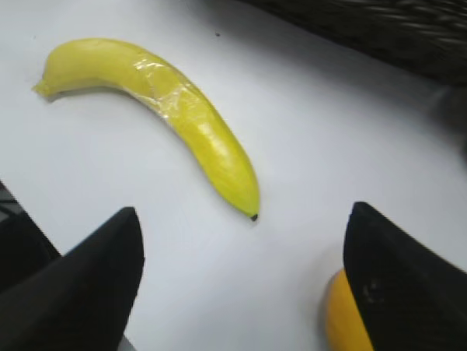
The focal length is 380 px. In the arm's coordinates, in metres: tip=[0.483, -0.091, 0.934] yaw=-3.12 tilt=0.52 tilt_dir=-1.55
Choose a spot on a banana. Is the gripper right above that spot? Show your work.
Banana: at (88, 62)
Spot straight below the gripper: (241, 213)
Offset right in the image ≈ -0.100 m
Offset up in the image ≈ 0.101 m
Image right, in the arm's axes = (cos(yaw), sin(yaw)) = (cos(-3.12), sin(-3.12)) = (-1.000, -0.022)
Image up, in the arm's axes = (-sin(yaw), cos(yaw)) = (0.022, -1.000)
Move = offset right * image right + offset up * image up = -0.100 * (-1.000, -0.022) + 0.101 * (0.022, -1.000) = (0.102, -0.099) m
Target = tip + move = (0.483, -0.091) + (0.102, -0.099) = (0.585, -0.190) m
Length of the move = sqrt(0.102^2 + (-0.099)^2) = 0.142 m
Lined up (within 0.02 m)? 0.142 >= 0.02, so no
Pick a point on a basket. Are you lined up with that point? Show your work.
Basket: at (434, 31)
Spot straight below the gripper: (241, 213)
Offset right in the image ≈ 0.101 m
Offset up in the image ≈ 0.097 m
Image right, in the arm's axes = (cos(yaw), sin(yaw)) = (cos(-3.12), sin(-3.12)) = (-1.000, -0.022)
Image up, in the arm's axes = (-sin(yaw), cos(yaw)) = (0.022, -1.000)
Move = offset right * image right + offset up * image up = 0.101 * (-1.000, -0.022) + 0.097 * (0.022, -1.000) = (-0.099, -0.099) m
Target = tip + move = (0.483, -0.091) + (-0.099, -0.099) = (0.384, -0.190) m
Length of the move = sqrt((-0.099)^2 + (-0.099)^2) = 0.140 m
Lined up (within 0.02 m)? 0.140 >= 0.02, so no
